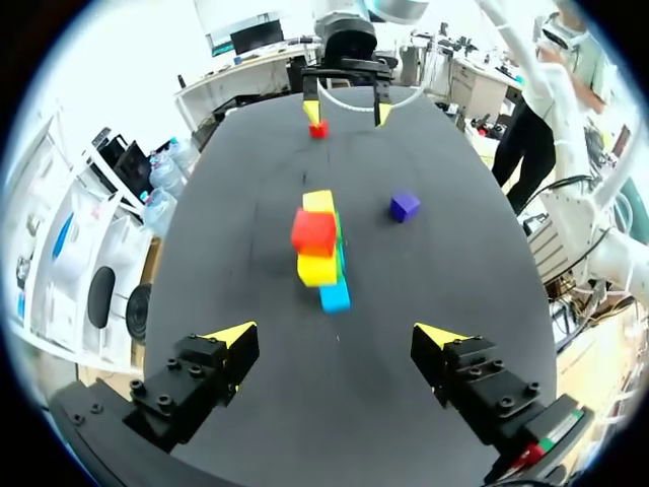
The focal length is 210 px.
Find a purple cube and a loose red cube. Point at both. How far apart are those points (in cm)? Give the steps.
Purple cube: pixel (404, 207), depth ≈ 27.9 cm
Loose red cube: pixel (317, 130), depth ≈ 40.7 cm
Gap in the image plane ≈ 23.5 cm
Depth gap = 40.7 − 27.9 = 12.8 cm
Total distance = √(gap in the image plane² + depth gap²) = √(23.5² + 12.8²) = 26.8 cm
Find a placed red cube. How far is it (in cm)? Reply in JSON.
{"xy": [313, 231], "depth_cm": 16.8}
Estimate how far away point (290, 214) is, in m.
0.329
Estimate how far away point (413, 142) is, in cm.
39.6
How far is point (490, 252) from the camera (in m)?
0.265
